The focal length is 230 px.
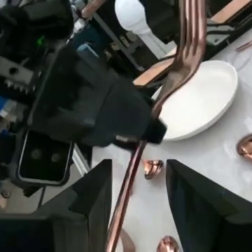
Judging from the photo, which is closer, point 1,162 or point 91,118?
point 91,118

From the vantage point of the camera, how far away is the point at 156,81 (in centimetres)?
58.1

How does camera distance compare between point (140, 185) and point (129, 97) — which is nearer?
point (129, 97)

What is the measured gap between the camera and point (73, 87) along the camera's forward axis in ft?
0.49

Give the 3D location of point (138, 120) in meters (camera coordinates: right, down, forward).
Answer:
(0.007, -0.003, 0.127)

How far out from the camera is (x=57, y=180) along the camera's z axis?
0.19 m

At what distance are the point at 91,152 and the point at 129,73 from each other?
6.941ft

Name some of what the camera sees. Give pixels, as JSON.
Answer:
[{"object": "copper fork", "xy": [182, 48]}]

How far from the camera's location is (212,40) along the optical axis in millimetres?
511

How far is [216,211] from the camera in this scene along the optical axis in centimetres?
6.2

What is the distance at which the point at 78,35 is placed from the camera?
227.7cm

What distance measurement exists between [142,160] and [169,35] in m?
0.26

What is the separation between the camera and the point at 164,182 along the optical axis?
37.2cm

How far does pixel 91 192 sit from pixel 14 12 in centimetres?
13.3

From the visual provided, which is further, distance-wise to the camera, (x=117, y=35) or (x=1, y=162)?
(x=117, y=35)

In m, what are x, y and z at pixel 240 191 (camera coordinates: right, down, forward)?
(0.142, 0.082, 0.285)

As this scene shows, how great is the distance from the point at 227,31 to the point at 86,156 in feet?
1.44

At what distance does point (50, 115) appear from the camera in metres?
0.15
